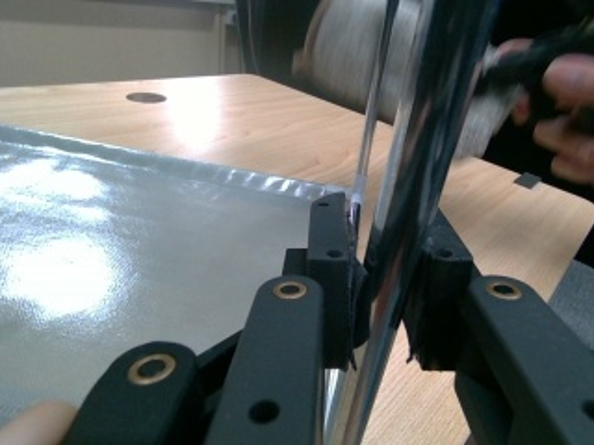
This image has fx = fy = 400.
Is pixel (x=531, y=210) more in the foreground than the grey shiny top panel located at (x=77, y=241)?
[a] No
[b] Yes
a
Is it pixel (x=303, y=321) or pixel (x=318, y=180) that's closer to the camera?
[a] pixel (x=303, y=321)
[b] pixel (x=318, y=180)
a
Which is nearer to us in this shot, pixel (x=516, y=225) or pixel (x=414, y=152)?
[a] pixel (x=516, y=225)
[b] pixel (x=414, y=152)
b
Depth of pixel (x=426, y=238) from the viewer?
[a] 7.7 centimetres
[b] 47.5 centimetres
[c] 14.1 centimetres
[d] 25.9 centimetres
a
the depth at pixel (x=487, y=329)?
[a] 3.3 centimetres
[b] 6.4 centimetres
b
